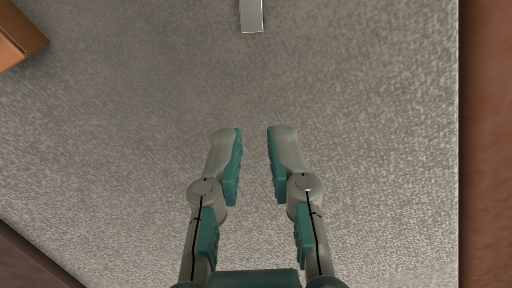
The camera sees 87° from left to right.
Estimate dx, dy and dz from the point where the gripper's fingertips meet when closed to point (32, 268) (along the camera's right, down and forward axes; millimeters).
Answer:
(-490, 268, 471)

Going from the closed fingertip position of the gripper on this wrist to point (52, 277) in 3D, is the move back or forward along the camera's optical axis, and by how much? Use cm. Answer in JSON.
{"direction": "forward", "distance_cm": 49.8}

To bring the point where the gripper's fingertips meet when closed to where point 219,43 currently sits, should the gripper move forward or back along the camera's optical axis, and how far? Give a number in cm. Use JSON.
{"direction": "forward", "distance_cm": 17.7}

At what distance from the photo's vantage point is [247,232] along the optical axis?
530 mm

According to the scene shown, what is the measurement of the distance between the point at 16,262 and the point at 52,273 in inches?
3.04

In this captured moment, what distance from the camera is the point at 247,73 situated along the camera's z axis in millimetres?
320

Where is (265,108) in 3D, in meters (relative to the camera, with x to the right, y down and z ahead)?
(0.012, -0.046, 0.351)

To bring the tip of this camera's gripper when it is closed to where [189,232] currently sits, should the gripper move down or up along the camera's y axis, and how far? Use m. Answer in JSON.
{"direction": "down", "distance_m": 0.023}

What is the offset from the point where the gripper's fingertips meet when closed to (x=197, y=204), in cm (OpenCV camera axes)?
(-1.9, 1.6, -2.9)

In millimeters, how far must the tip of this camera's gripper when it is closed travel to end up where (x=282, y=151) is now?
17

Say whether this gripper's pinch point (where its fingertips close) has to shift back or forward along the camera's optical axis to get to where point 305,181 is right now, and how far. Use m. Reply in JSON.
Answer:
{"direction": "back", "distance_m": 0.026}

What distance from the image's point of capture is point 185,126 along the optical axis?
1.205 ft

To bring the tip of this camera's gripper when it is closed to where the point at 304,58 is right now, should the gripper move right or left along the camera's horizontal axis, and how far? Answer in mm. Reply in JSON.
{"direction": "right", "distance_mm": 56}

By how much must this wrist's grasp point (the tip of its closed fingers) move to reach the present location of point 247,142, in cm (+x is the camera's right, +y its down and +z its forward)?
(-1.2, -0.7, 26.6)

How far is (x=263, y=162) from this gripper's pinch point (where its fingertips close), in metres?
0.29

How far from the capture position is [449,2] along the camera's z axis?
0.899ft

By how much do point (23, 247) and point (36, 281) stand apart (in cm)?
17.3

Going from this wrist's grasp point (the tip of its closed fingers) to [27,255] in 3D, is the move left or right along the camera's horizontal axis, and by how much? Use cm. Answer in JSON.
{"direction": "left", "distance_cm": 45.0}

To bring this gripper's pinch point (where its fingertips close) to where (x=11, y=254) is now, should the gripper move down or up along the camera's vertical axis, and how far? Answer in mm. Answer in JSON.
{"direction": "down", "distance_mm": 222}

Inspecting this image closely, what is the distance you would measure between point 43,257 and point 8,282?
17.6 cm
